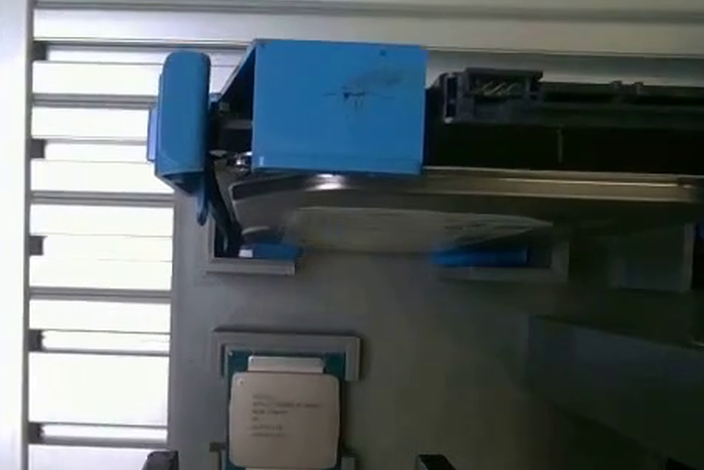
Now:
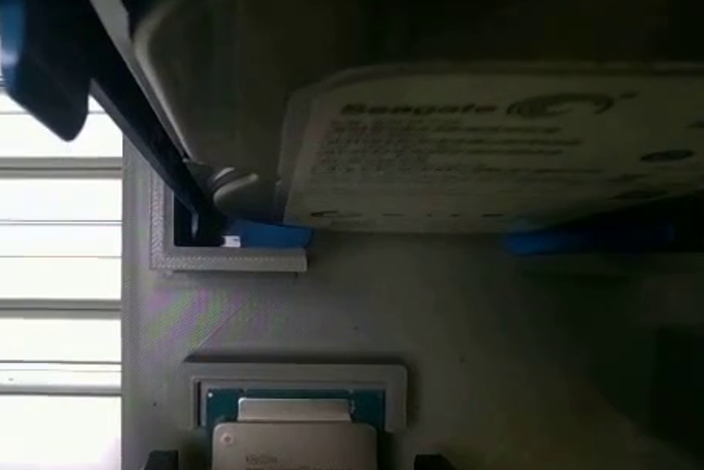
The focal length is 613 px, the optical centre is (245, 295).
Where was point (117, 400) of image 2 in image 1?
[166, 359]
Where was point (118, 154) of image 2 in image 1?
[171, 192]
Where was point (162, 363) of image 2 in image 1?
[197, 333]
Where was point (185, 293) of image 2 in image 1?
[215, 287]
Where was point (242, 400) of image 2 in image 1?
[251, 358]
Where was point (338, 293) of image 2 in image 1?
[316, 289]
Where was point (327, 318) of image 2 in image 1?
[309, 305]
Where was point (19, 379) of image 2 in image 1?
[98, 343]
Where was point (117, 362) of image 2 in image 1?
[167, 332]
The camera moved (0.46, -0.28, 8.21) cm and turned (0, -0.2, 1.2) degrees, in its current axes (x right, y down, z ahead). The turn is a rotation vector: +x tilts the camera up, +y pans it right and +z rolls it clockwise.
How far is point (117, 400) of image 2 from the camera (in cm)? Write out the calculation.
Match in image 1: (166, 359)
Lens distortion: small
With the camera's turn undone = (166, 359) rotated by (0, 0.2, -1.2) degrees = (170, 361)
Disparity in x = 170 - 117 = 53 px
Pixels from centre = 170 - 245 = -75 px
Depth = (focal length · move right - pixels from centre · move ahead) / disparity = (613 · 0.46 - (-75) · 8.21) / 53 = (281.98 - (-615.75)) / 53 = 897.73 / 53 = 16.9 cm
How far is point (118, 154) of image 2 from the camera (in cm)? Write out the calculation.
Match in image 1: (171, 192)
Lens distortion: small
With the camera's turn undone = (171, 192) rotated by (0, 0.2, -1.2) degrees = (171, 194)
Disparity in x = 171 - 118 = 53 px
Pixels from centre = 171 - 245 = -74 px
Depth = (focal length · move right - pixels from centre · move ahead) / disparity = (613 · 0.46 - (-74) · 8.21) / 53 = (281.98 - (-607.54)) / 53 = 889.52 / 53 = 16.8 cm
